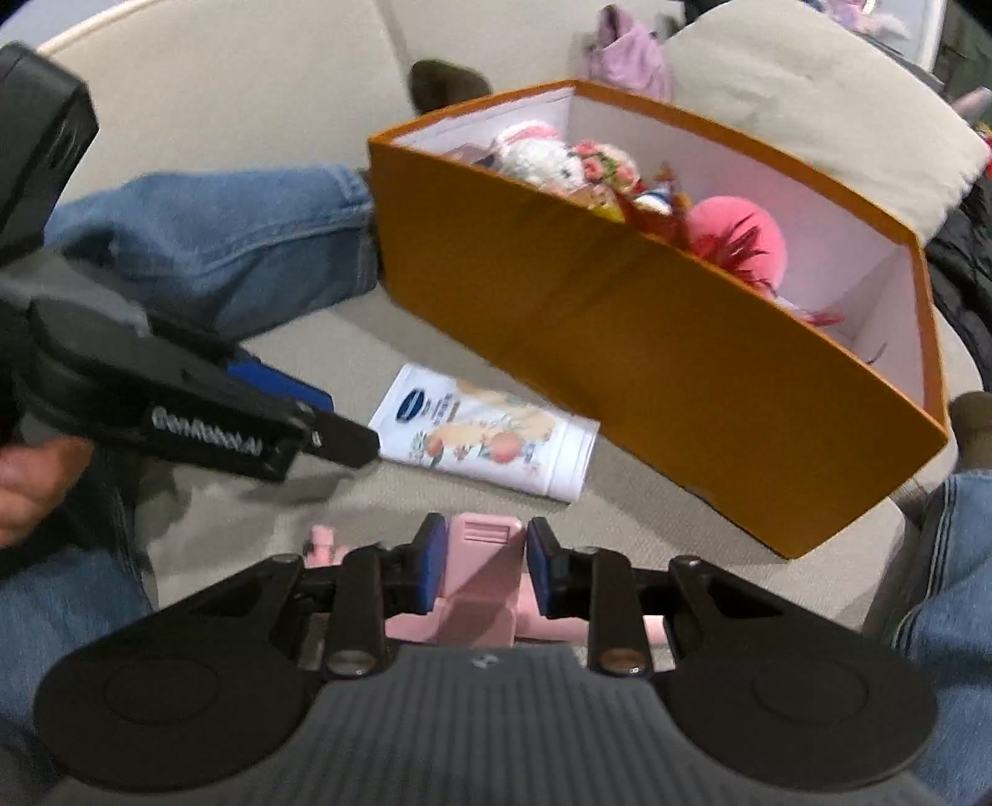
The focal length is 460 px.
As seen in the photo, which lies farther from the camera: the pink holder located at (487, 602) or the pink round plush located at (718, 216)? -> pink round plush
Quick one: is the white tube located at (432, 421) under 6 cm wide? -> yep
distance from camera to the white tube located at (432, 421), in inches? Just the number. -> 9.0
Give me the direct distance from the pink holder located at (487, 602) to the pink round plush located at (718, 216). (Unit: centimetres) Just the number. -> 27.5
